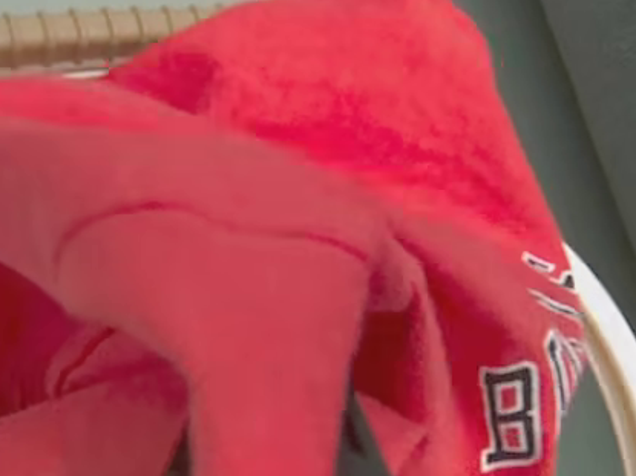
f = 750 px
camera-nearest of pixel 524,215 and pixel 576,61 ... Pixel 524,215
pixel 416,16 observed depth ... 0.158 m
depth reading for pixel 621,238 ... 0.433 m
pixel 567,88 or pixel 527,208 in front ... Pixel 527,208
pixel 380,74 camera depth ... 0.145 m
